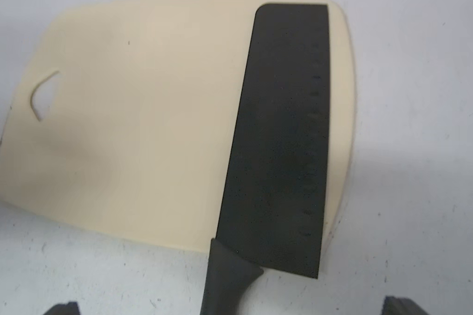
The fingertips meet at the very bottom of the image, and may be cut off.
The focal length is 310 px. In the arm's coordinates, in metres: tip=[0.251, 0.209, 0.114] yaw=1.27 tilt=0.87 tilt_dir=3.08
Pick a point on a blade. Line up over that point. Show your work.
Blade: pixel (269, 228)
Spot straight below the gripper: (248, 285)
Error right in the image: about 0.015 m
Error up in the image: about 0.030 m
Image right, in the arm's axes = (cos(yaw), sin(yaw)) = (cos(1.27), sin(1.27)) = (0.296, 0.955)
Image up, in the arm's axes = (-sin(yaw), cos(yaw)) = (-0.955, 0.296)
Move = error right * image right + error up * image up = 0.015 * (0.296, 0.955) + 0.030 * (-0.955, 0.296) = (-0.024, 0.023) m
Target = tip + move = (0.251, 0.209) + (-0.024, 0.023) = (0.227, 0.232) m
Length of the move = sqrt((-0.024)^2 + 0.023^2) = 0.033 m
Already lined up (within 0.02 m)? 0.033 >= 0.02, so no
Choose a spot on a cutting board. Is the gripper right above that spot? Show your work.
Cutting board: pixel (118, 165)
Spot straight below the gripper: (248, 285)
Error right in the image: about -0.095 m
Error up in the image: about 0.074 m
Image right, in the arm's axes = (cos(yaw), sin(yaw)) = (cos(1.27), sin(1.27)) = (0.296, 0.955)
Image up, in the arm's axes = (-sin(yaw), cos(yaw)) = (-0.955, 0.296)
Move = error right * image right + error up * image up = -0.095 * (0.296, 0.955) + 0.074 * (-0.955, 0.296) = (-0.099, -0.069) m
Target = tip + move = (0.251, 0.209) + (-0.099, -0.069) = (0.152, 0.140) m
Length of the move = sqrt((-0.099)^2 + (-0.069)^2) = 0.121 m
Lined up (within 0.02 m)? 0.121 >= 0.02, so no
